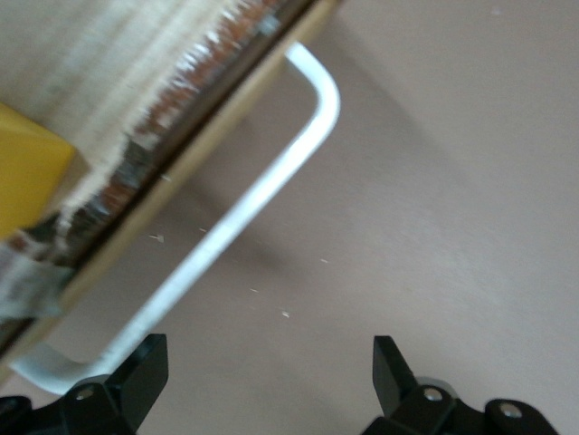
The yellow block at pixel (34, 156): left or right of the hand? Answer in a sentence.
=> Aligning the TCP with the yellow block at pixel (34, 156) requires a shift to the left.
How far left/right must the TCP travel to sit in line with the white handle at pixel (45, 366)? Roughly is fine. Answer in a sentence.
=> The lateral offset of the white handle at pixel (45, 366) from the gripper fingertips is 3 inches left.
